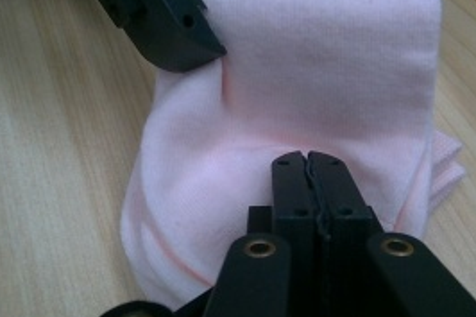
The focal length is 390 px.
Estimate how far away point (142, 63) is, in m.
0.134
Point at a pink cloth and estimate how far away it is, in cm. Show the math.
Pixel: (321, 83)
Edge pixels: (140, 155), (432, 115)
Span in the image = sqrt((432 - 140)^2 + (155 - 115)^2) = 295 px
True span: about 6.8 cm
Distance from the camera = focal length * true span / span in the image = 390 * 6.8 / 295 = 9.0 cm
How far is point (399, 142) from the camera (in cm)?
9.2
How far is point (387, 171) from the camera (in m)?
0.092
